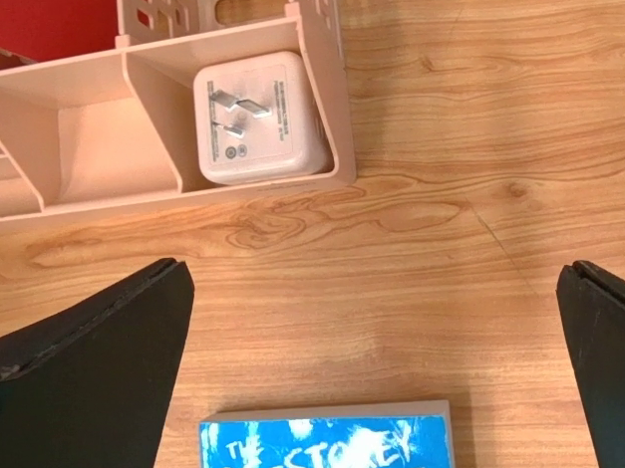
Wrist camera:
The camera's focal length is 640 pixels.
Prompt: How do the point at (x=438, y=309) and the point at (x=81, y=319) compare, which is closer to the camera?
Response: Comparing the point at (x=438, y=309) and the point at (x=81, y=319), the smaller distance from the camera belongs to the point at (x=81, y=319).

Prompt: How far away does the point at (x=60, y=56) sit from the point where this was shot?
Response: The distance from the camera to the point at (x=60, y=56) is 12in.

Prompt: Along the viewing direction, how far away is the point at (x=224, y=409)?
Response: Looking through the camera, the point at (x=224, y=409) is about 14in away.

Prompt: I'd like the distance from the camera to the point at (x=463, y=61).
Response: The range from the camera to the point at (x=463, y=61) is 13in.

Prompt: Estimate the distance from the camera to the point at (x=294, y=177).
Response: The camera depth at the point at (x=294, y=177) is 12in.

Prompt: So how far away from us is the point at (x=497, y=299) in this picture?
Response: The point at (x=497, y=299) has a depth from the camera of 13in.

